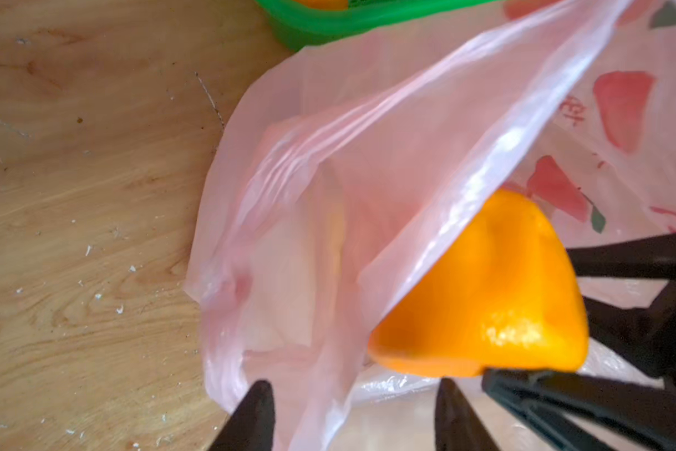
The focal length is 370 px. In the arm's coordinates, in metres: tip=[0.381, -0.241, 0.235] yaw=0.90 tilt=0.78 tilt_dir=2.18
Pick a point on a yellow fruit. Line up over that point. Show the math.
Yellow fruit: at (493, 310)
Where the gripper would land: (274, 332)
Error right in the image ≈ 0.041 m
Error up in the image ≈ 0.020 m
Image right, in the arm's axes = (cos(yaw), sin(yaw)) = (cos(0.90), sin(0.90)) = (0.622, 0.783)
Image up, in the arm's axes = (-sin(yaw), cos(yaw)) = (-0.783, 0.622)
Move = error right × image right + error up × image up = 0.041 × (0.622, 0.783) + 0.020 × (-0.783, 0.622) = (0.010, 0.045) m
Target = tip + move = (0.381, -0.241) + (0.010, 0.045) = (0.391, -0.196) m
Length of the move = √(0.010² + 0.045²) = 0.046 m
Lined up before moving (within 0.02 m)? 0.046 ≥ 0.02, so no
